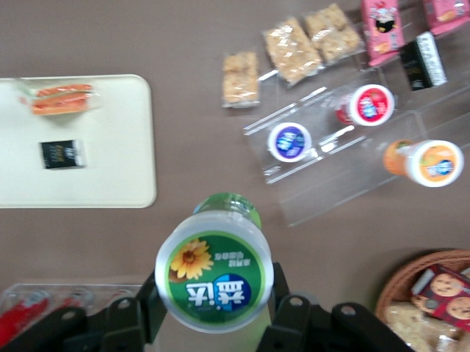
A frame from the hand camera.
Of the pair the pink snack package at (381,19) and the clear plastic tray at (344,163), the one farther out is the clear plastic tray.
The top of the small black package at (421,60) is 5.7 inches above the tabletop.
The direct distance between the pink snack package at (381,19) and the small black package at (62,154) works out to 24.6 inches.
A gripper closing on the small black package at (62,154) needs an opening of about 2.1 inches.
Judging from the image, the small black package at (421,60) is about 2.7 inches long.
